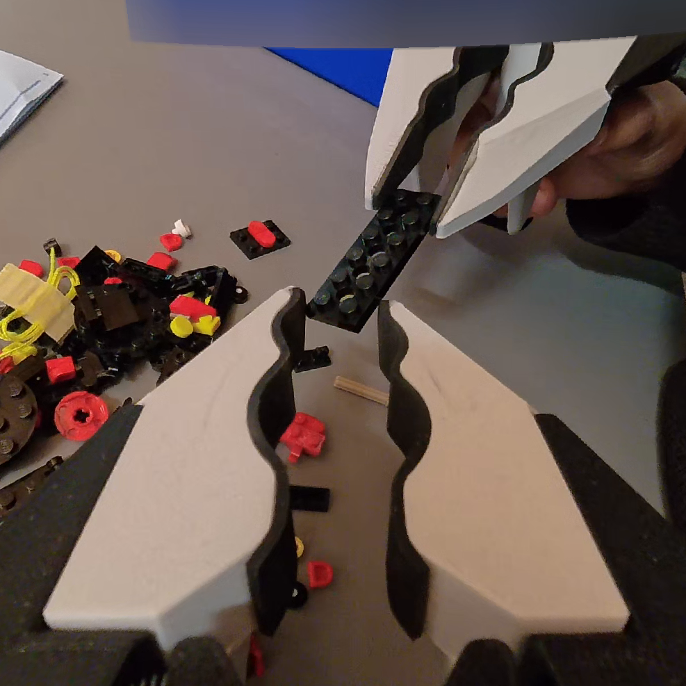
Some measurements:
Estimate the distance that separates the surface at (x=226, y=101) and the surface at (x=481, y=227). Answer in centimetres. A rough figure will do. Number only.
17
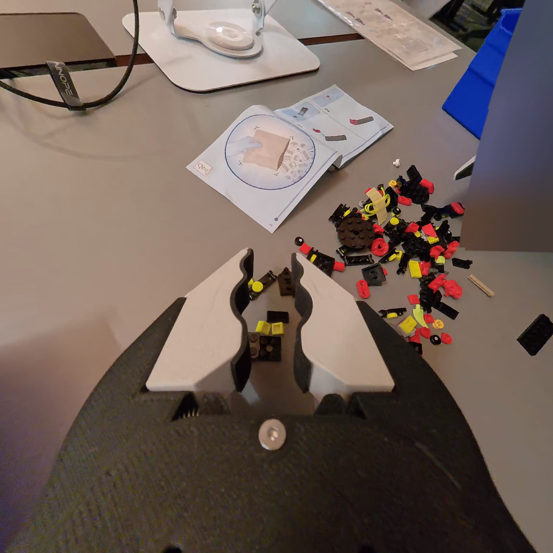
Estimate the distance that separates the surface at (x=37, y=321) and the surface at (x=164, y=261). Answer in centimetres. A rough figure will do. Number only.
8
